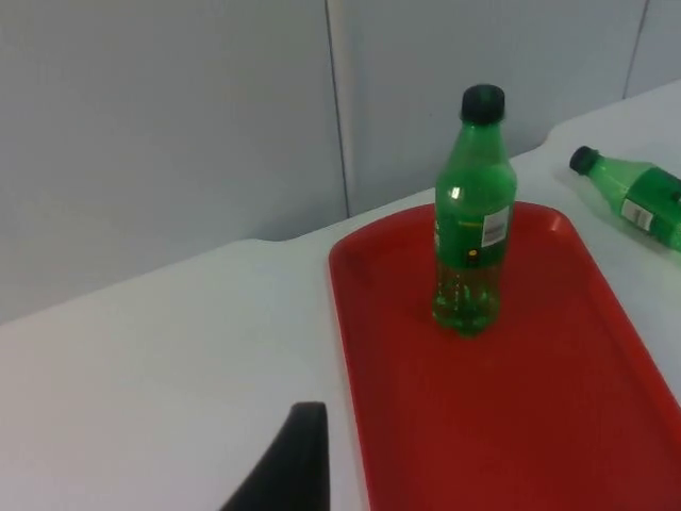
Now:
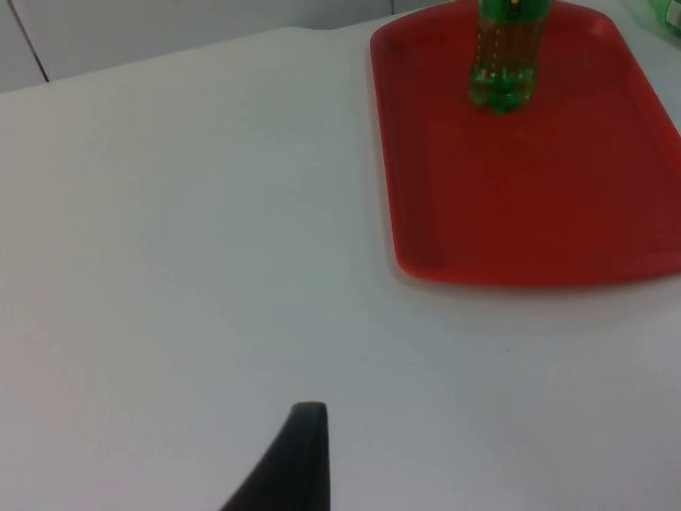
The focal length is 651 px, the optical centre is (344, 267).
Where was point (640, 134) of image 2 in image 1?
[611, 356]
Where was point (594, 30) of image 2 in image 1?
[552, 228]
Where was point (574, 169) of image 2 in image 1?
[550, 406]
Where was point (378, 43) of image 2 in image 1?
[337, 258]
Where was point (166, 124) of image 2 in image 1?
[122, 372]
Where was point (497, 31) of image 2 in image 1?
[456, 273]
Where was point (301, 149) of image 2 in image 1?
[267, 396]
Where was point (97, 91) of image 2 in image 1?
[48, 334]
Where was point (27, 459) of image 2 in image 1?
out of view
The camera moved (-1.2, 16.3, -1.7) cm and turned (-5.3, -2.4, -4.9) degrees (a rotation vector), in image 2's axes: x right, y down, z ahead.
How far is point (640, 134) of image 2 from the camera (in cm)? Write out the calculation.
Same point in image 1: (611, 356)
Lens distortion: small
Corrected for the turn = (611, 356) rotated by (5.3, 2.4, 4.9) degrees = (634, 320)
Shift in y = 320 − 134 = 186 px
Pixels from centre = 320 − 267 = 53 px
Depth = (focal length × move down − pixels from centre × move ahead) ÷ shift = (651 × 16.3 − 53 × (-1.7)) ÷ 186 = (10611.3 − (-90.1)) ÷ 186 = 10701.4 ÷ 186 = 57.5 cm
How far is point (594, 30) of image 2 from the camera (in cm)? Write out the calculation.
Same point in image 1: (552, 228)
Lens distortion: small
Corrected for the turn = (552, 228) rotated by (5.3, 2.4, 4.9) degrees = (590, 186)
Shift in y = 186 − 30 = 156 px
Pixels from centre = 186 − 267 = -81 px
Depth = (focal length × move down − pixels from centre × move ahead) ÷ shift = (651 × 16.3 − (-81) × (-1.7)) ÷ 156 = (10611.3 − 137.7) ÷ 156 = 10473.6 ÷ 156 = 67.1 cm
